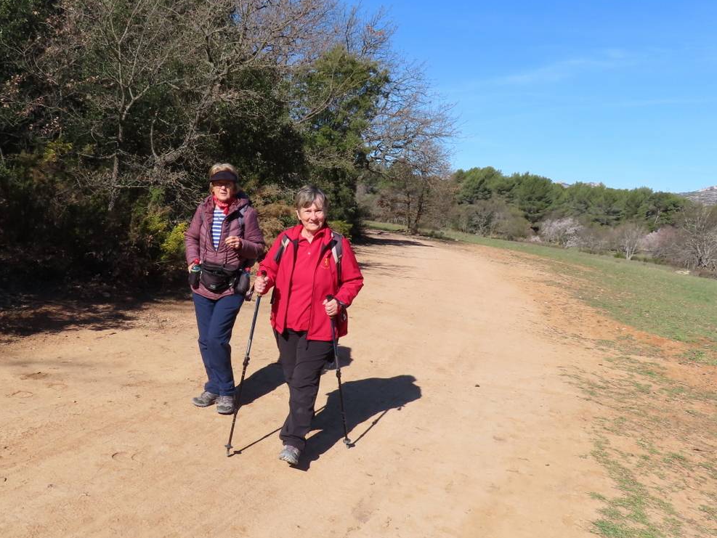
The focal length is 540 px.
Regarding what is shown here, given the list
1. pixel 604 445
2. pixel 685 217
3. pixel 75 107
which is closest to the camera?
pixel 604 445

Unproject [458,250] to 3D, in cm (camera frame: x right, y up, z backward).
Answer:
(568, 107, -3062)

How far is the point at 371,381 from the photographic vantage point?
595 cm

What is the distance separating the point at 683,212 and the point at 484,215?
22555mm

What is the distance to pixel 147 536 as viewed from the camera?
286cm

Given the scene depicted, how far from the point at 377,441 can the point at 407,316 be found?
537cm

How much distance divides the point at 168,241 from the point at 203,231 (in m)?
4.22

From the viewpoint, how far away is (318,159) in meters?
22.3

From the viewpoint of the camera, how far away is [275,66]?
514 inches

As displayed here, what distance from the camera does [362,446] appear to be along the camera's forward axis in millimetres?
4320

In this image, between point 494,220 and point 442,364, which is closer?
point 442,364

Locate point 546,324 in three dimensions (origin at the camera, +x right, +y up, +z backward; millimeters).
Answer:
(3770, -1106, -10820)

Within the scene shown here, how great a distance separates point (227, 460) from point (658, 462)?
3661 mm

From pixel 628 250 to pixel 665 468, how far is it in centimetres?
5573

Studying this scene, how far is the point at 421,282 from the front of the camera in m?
14.5

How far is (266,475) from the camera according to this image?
3.67 m

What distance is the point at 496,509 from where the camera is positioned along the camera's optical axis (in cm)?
360

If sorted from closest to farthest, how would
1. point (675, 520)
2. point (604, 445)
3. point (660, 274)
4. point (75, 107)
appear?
point (675, 520) → point (604, 445) → point (75, 107) → point (660, 274)

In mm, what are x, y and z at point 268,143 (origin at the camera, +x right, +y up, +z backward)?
(-2435, 3398, -14609)

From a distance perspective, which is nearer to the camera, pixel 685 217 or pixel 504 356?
pixel 504 356

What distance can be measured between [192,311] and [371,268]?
9.38m

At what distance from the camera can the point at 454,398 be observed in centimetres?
575
